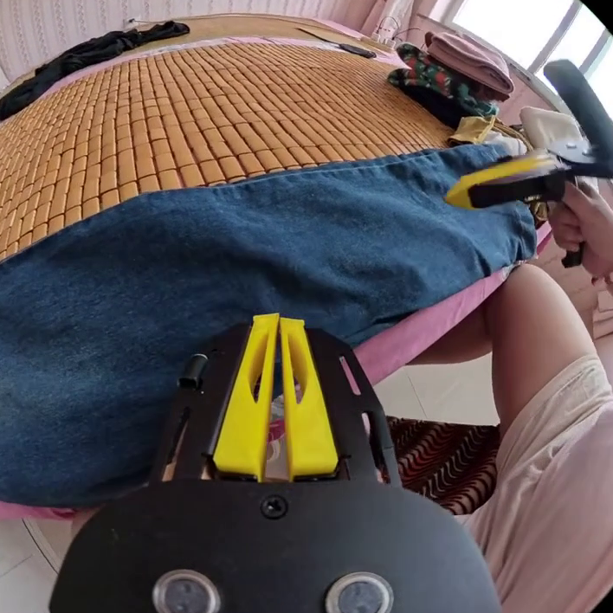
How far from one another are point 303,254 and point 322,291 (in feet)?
0.120

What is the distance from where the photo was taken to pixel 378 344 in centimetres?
22.3

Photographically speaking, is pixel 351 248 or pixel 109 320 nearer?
pixel 109 320

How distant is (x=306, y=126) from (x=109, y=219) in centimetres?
30.2

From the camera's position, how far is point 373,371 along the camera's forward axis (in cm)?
22.9

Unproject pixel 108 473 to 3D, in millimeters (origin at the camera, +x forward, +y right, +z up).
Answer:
(111, -140, -120)

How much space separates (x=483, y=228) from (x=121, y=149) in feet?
1.746

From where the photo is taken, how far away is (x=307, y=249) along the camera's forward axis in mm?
211

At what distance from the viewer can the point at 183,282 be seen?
0.567 ft

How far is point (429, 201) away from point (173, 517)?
14.69 inches

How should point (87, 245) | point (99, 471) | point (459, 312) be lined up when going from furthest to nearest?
point (459, 312) > point (87, 245) > point (99, 471)

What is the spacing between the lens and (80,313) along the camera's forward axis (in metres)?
0.139

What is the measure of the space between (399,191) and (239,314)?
24.9 cm

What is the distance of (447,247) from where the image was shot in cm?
27.2

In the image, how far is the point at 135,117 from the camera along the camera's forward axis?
0.241 metres

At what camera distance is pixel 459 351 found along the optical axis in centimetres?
47.0

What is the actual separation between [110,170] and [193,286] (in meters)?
0.207

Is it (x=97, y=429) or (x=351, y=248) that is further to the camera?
(x=351, y=248)

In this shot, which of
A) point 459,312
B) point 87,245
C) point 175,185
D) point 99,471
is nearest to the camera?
point 99,471

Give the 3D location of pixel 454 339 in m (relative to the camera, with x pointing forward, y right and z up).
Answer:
(0.466, 0.318, -0.068)

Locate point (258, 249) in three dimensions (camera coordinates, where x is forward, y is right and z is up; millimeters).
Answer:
(199, -40, 48)

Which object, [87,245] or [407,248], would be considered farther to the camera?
[407,248]

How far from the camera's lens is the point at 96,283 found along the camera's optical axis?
150 mm
